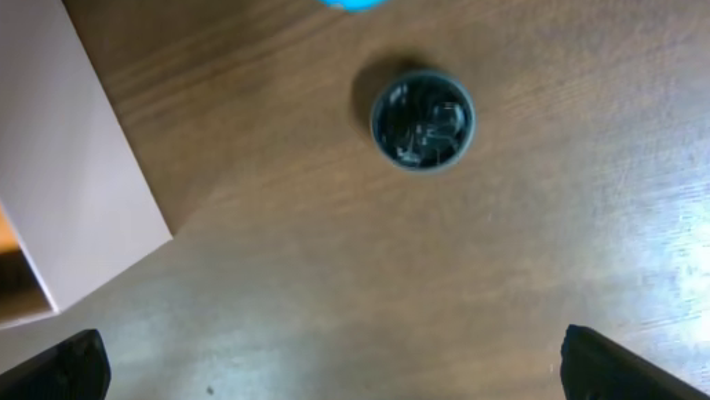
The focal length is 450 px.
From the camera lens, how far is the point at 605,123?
0.238 m

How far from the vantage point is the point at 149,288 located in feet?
1.123

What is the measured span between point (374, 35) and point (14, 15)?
0.209 m

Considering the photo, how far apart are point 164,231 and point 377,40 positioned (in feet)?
0.653

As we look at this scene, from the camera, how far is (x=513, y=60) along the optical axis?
23.7 cm

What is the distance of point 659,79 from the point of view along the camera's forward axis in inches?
8.95

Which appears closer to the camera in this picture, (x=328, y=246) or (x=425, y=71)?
(x=425, y=71)

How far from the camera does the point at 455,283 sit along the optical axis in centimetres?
28.5

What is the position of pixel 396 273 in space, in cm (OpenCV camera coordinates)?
(2.6, 4.7, 29.2)

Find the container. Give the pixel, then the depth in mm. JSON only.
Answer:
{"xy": [37, 137], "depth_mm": 236}

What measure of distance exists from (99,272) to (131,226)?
4.2cm

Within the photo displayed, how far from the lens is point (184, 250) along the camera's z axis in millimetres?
323

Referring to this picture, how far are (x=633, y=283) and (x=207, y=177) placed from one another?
0.266 metres

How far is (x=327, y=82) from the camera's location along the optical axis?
0.856 feet

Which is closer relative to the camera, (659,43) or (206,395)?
(659,43)

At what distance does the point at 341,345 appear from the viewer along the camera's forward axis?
32.0 cm

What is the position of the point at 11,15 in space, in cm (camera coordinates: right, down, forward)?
(-19.8, -10.6, 24.0)
